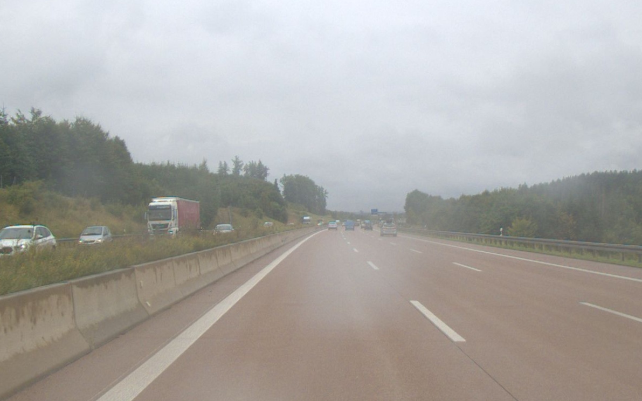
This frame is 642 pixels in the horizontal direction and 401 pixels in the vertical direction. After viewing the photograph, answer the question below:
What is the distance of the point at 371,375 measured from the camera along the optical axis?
343 inches

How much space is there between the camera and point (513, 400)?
7.59 m

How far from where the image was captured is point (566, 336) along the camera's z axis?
11.9 m

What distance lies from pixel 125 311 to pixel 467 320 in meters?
5.34

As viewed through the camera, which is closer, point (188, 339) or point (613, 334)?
point (188, 339)

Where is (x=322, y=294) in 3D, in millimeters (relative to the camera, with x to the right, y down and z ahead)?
(28, 1909, 18574)

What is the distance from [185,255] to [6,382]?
1143 cm

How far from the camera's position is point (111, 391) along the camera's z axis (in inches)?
308

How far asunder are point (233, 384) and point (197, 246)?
1344 centimetres

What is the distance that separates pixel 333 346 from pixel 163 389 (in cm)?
338

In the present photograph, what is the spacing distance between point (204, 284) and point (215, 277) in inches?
77.8

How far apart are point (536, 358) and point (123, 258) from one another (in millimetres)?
6837

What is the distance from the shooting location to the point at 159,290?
50.2 feet

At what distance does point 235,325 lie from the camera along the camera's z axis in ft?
42.4

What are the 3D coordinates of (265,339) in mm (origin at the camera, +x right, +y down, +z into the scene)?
(-724, 1738, 11360)

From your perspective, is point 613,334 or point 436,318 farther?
point 436,318

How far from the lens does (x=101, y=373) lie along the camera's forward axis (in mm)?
8800

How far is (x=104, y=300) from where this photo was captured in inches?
454

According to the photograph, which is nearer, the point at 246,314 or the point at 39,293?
the point at 39,293

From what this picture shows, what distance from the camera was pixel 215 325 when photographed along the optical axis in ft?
42.5

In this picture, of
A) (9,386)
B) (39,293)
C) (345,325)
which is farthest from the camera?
(345,325)

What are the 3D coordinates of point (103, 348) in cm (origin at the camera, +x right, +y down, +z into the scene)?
(-260, 169, 1043)

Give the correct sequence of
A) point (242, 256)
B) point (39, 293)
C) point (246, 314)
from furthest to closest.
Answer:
point (242, 256) > point (246, 314) > point (39, 293)
